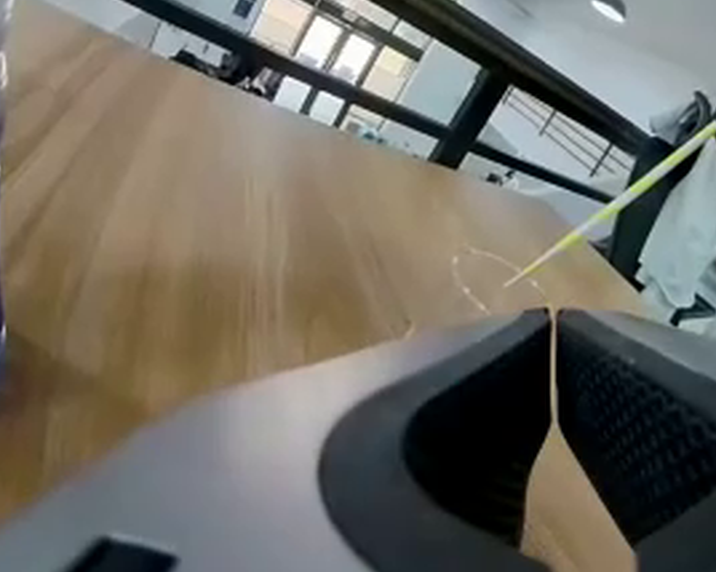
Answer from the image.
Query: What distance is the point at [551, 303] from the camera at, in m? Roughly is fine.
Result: ~0.49 meters
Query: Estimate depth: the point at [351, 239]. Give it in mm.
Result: ~430 millimeters
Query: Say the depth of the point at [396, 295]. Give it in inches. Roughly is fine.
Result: ~16 inches
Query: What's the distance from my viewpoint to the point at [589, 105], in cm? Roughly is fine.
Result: ~78 centimeters
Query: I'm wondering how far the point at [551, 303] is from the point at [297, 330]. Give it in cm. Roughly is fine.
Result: ~33 centimeters
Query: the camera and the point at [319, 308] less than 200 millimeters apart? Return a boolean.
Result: False
